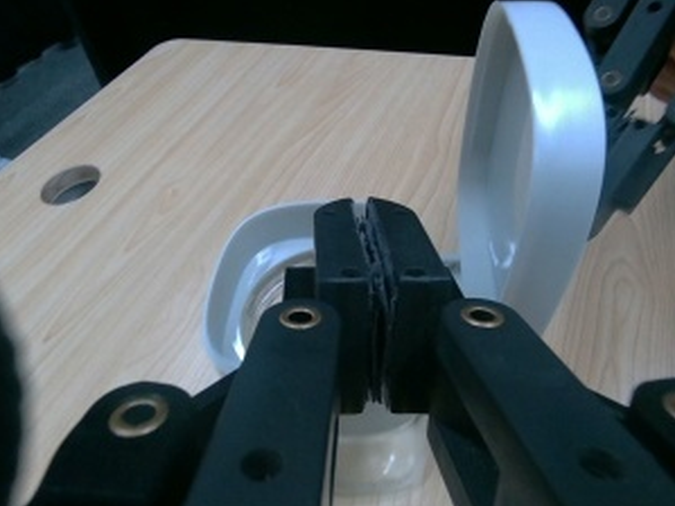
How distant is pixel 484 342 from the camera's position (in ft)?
0.230

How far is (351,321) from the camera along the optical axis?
0.084 m

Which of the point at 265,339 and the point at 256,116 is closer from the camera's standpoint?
the point at 265,339

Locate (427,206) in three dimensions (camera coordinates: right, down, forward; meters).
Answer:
(0.059, -0.031, 0.324)

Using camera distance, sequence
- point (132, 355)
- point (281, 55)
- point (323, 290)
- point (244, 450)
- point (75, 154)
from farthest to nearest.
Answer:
point (281, 55), point (75, 154), point (132, 355), point (323, 290), point (244, 450)

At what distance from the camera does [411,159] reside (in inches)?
14.19

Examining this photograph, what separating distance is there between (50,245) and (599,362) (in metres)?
0.355

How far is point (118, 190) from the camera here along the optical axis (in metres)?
0.378

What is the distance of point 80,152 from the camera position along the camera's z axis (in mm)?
422

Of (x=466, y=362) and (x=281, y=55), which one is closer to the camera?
(x=466, y=362)

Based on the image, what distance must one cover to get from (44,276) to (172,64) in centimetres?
28.7

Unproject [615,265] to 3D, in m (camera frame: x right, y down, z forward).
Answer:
(0.154, 0.007, 0.275)

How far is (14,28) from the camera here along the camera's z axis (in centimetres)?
171.2

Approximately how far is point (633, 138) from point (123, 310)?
0.911 ft

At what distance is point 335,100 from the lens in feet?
1.398

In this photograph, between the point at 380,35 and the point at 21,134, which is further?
the point at 21,134

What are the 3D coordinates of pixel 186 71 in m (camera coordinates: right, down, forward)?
(-0.156, -0.187, 0.498)

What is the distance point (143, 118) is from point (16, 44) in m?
1.737

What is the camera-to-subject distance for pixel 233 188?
0.363m

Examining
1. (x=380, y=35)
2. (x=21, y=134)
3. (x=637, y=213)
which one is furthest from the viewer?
(x=21, y=134)

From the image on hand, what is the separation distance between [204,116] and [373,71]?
0.160 m

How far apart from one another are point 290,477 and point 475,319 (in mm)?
40

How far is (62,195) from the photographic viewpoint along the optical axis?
38.5 centimetres
